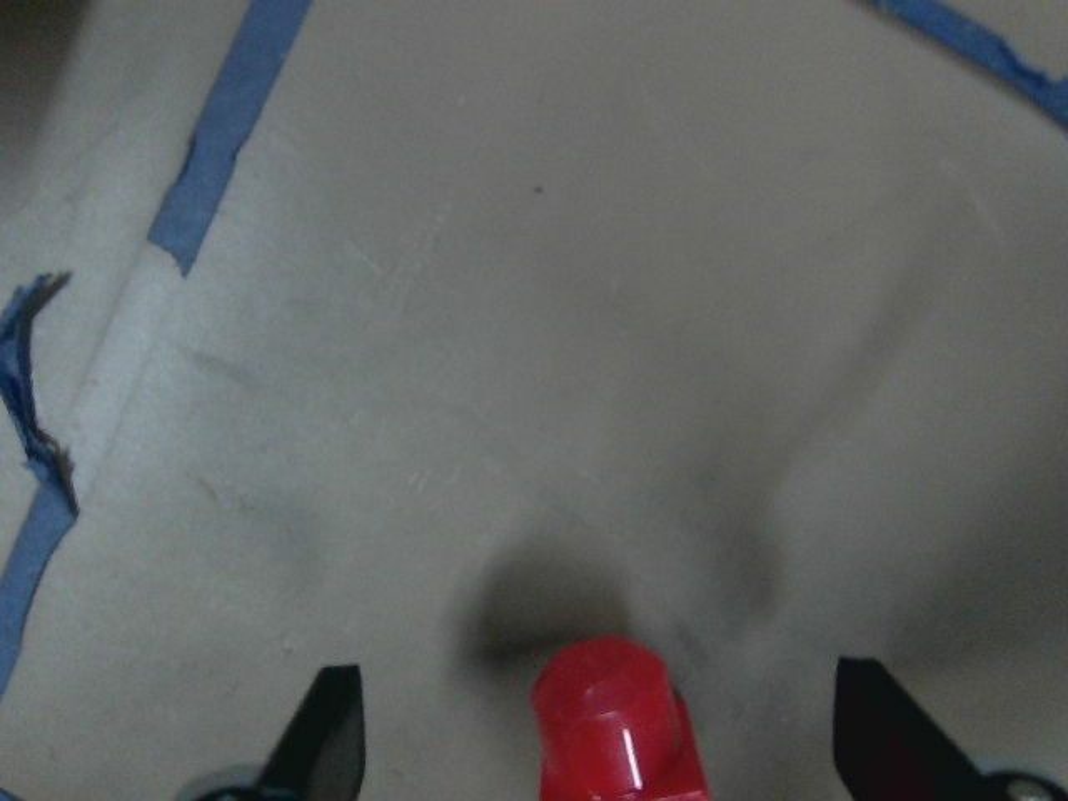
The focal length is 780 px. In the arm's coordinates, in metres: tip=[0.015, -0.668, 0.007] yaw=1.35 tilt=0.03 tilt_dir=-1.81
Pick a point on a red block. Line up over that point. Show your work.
Red block: pixel (608, 723)
Spot straight below the gripper: (594, 679)
Error right in the picture ≈ 0.002 m
Error up in the picture ≈ 0.001 m
Picture right, in the arm's axes = (cos(yaw), sin(yaw)) = (cos(1.35), sin(1.35)) = (0.219, 0.976)
Picture up, in the arm's axes = (-sin(yaw), cos(yaw)) = (-0.976, 0.219)
Move = error right * picture right + error up * picture up = 0.002 * (0.219, 0.976) + 0.001 * (-0.976, 0.219) = (-0.001, 0.002) m
Goal = tip + move = (0.015, -0.668) + (-0.001, 0.002) = (0.014, -0.666) m
Length of the move = sqrt((-0.001)^2 + 0.002^2) = 0.002 m
Lined up before moving (within 0.02 m)? 0.002 < 0.02, so yes
